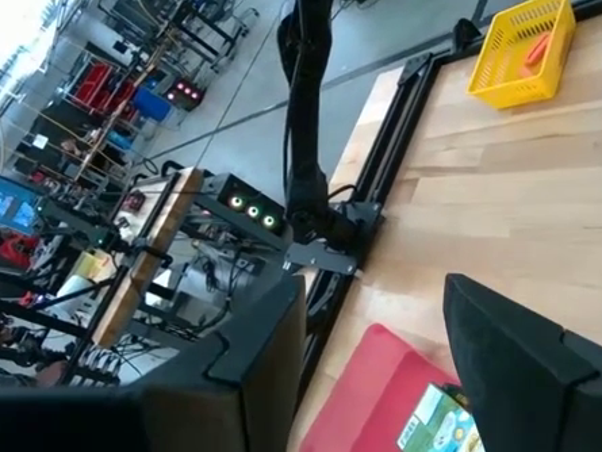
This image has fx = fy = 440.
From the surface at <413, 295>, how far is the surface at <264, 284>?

Roughly 5.9 ft.

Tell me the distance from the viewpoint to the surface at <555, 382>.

Roughly 0.2 ft.

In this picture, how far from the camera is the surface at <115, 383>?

Roughly 6.0 ft.

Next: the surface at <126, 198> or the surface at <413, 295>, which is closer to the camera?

The surface at <413, 295>.

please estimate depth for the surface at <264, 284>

Roughly 7.7 ft.

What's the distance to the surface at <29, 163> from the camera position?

Roughly 15.8 ft.

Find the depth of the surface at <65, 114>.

Roughly 16.2 ft.

